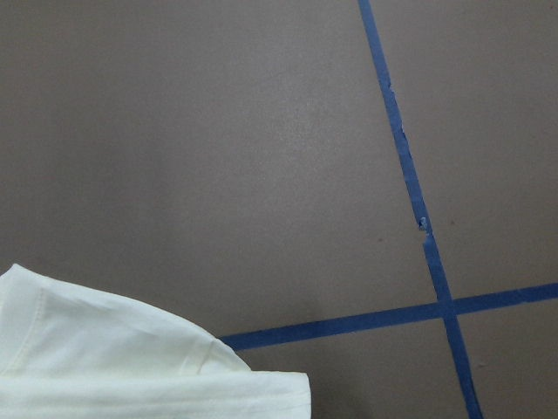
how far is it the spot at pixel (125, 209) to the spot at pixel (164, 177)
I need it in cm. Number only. 3.4
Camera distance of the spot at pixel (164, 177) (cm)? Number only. 28.6
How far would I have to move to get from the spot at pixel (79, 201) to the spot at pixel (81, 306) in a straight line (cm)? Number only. 7.2
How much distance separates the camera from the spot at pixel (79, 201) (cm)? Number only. 27.6
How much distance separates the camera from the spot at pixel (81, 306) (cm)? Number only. 25.1
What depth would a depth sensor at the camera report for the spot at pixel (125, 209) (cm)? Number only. 27.6
